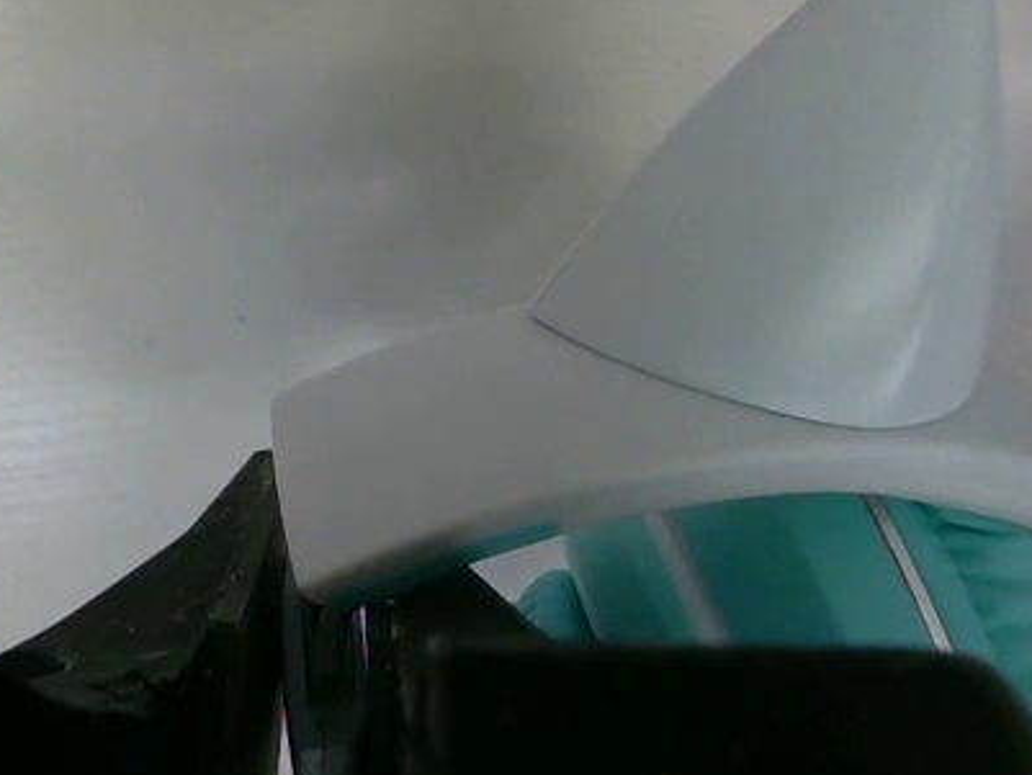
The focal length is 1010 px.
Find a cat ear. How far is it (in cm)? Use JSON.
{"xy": [793, 263], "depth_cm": 9.2}
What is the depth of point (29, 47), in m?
0.23
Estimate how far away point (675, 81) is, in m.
0.28
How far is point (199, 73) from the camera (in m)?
0.24
